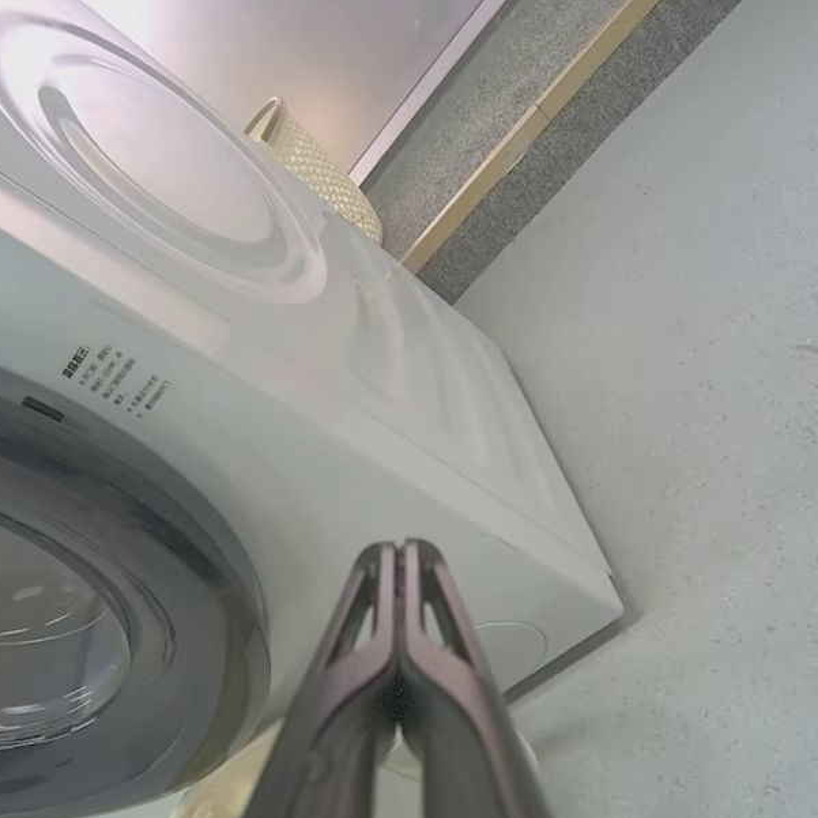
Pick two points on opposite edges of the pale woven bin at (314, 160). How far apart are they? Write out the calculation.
True size ~ 23.4 cm
Edge pixels: (259, 113), (378, 215)
Size in the image = sqrt((378 - 259)**2 + (215 - 113)**2) = 157 px
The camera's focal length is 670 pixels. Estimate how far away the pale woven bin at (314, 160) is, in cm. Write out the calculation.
Depth = focal length * true size / size in the image = 670 * 23.4 / 157 = 99.9 cm
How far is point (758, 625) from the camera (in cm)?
50.6
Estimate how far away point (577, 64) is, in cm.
90.9
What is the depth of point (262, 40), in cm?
109.8
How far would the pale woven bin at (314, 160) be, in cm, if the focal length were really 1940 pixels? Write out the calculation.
Depth = focal length * true size / size in the image = 1940 * 23.4 / 157 = 289.1 cm
